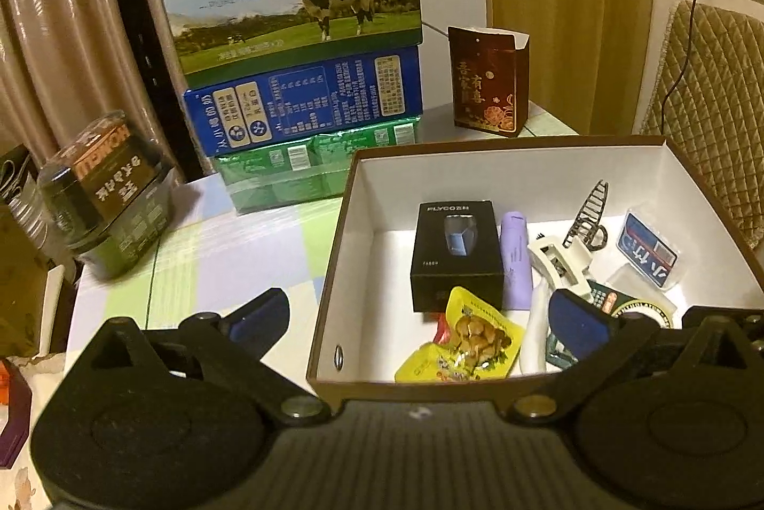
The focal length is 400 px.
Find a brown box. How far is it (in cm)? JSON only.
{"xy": [487, 59], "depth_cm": 52.3}
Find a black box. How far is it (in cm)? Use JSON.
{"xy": [458, 252], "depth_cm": 34.9}
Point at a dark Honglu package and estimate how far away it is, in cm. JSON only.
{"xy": [105, 191], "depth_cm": 36.5}
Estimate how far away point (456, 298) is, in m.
0.318
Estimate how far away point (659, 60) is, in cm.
77.4
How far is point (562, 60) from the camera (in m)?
0.733
